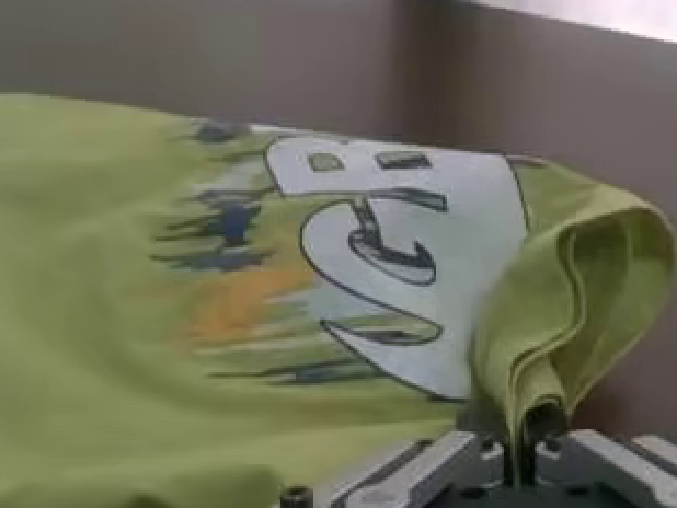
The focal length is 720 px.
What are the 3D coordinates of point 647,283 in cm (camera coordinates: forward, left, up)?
(24.8, -11.2, -1.1)

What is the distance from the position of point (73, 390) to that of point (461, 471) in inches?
5.96

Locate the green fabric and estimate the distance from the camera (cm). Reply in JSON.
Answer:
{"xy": [33, 340], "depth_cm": 27.8}

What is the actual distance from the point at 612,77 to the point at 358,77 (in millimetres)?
164

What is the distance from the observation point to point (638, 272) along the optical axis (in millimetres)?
248

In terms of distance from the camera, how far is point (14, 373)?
0.271 meters

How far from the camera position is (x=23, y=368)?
27.2 centimetres

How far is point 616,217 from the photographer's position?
24.6 cm

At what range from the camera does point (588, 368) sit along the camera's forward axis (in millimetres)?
243

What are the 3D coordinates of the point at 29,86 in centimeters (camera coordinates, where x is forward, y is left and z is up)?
(46.0, 17.6, 9.8)

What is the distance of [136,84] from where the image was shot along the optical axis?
17.91 inches

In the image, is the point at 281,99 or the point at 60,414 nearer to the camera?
the point at 60,414

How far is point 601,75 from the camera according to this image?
0.449 meters

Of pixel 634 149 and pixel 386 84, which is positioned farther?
pixel 386 84

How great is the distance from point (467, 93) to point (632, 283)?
21.0 centimetres

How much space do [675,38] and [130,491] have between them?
2.280ft

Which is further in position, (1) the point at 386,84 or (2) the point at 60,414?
(1) the point at 386,84

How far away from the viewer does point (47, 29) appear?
0.533 m
